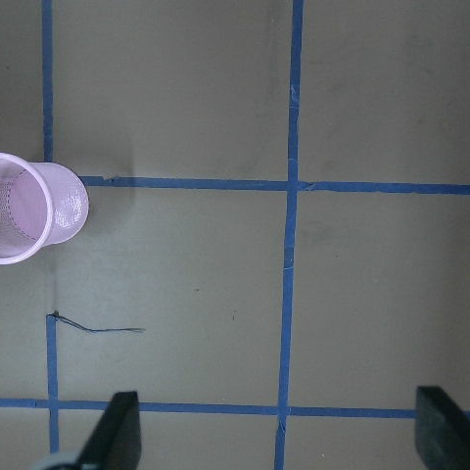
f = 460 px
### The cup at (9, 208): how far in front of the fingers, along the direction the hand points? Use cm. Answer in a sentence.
The along-axis distance from the fingertips to the cup at (9, 208) works out to 30.3 cm.

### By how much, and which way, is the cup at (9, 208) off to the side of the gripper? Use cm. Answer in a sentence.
The sideways correction needed to align the end effector with the cup at (9, 208) is 24.5 cm to the left.

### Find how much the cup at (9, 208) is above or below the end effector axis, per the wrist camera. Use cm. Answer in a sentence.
The up/down offset of the cup at (9, 208) from the tool axis, in the gripper's frame, is 5.2 cm up.

